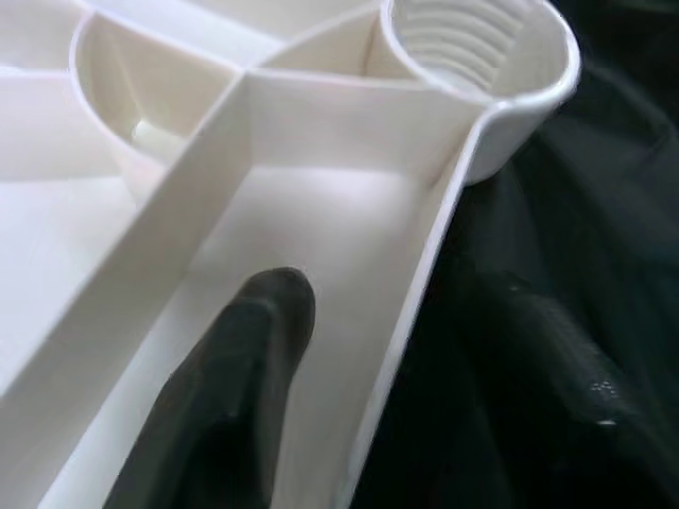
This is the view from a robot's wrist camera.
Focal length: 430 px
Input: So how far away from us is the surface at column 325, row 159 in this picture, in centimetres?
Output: approximately 13.0 centimetres
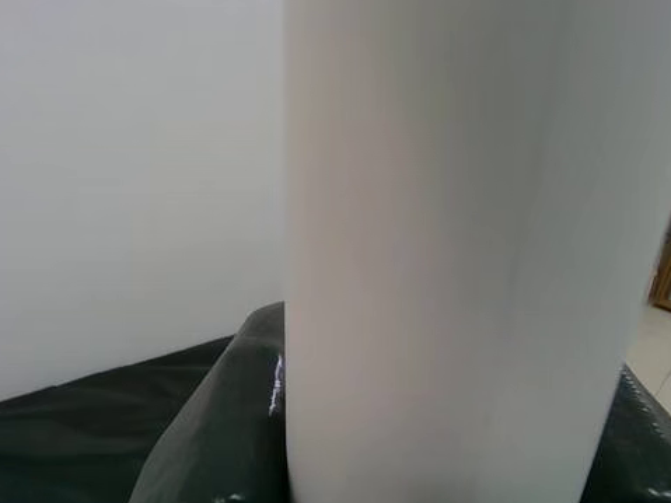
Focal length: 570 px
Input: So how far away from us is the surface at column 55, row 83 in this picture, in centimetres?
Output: approximately 46.7 centimetres
